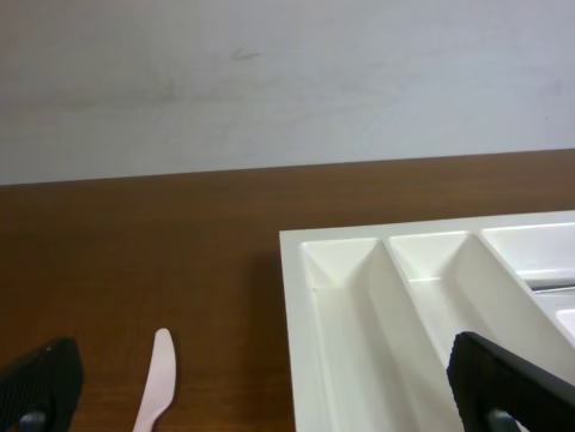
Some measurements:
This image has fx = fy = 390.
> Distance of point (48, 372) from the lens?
The scene depth at point (48, 372) is 3.1 inches.
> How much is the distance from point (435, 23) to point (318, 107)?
The distance of point (435, 23) from point (318, 107) is about 7.4 inches.
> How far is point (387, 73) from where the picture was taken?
The photo places point (387, 73) at a depth of 22.0 inches.
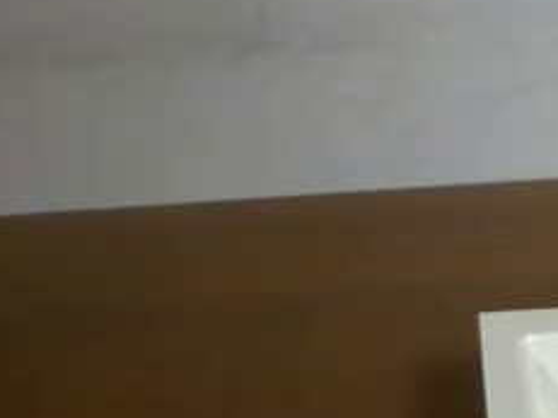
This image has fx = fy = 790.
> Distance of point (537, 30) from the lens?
The scene depth at point (537, 30) is 21.6 inches.
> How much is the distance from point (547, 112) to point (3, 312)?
The distance of point (547, 112) from point (3, 312) is about 15.7 inches.
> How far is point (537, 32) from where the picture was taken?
The photo places point (537, 32) at a depth of 21.7 inches.
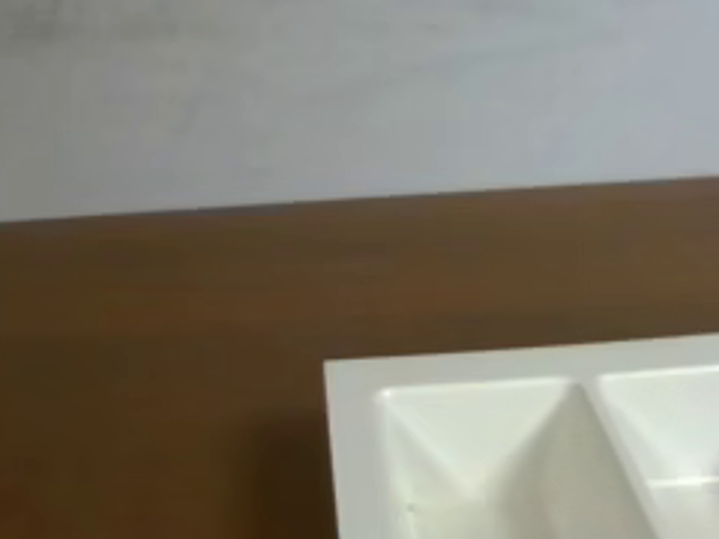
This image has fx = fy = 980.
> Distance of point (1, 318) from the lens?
The scene depth at point (1, 318) is 20.0 inches.
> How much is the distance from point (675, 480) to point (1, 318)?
The distance of point (675, 480) from point (1, 318) is about 13.5 inches.
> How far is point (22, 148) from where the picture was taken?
The photo places point (22, 148) at a depth of 23.5 inches.
